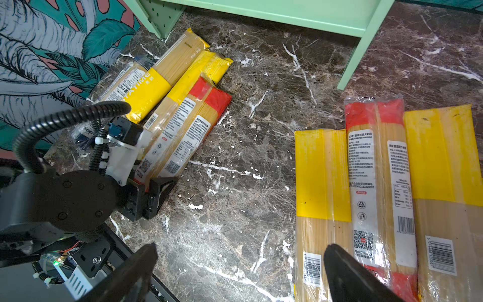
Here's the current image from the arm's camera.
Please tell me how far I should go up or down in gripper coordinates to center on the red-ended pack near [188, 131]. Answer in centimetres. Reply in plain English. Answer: The up/down offset of the red-ended pack near [188, 131] from the tool axis, in the end effector's frame, is 2.7 cm down.
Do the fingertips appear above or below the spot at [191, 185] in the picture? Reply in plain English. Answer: In the picture, the fingertips are below the spot at [191, 185].
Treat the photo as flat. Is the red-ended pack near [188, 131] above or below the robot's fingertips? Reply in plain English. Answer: In the photo, the red-ended pack near [188, 131] is above the robot's fingertips.
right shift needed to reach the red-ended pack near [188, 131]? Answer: No
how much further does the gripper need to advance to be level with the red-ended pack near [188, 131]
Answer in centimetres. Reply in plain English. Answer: Depth-wise, along the approach, the red-ended pack near [188, 131] lies in front of the fingers by 27.2 cm.
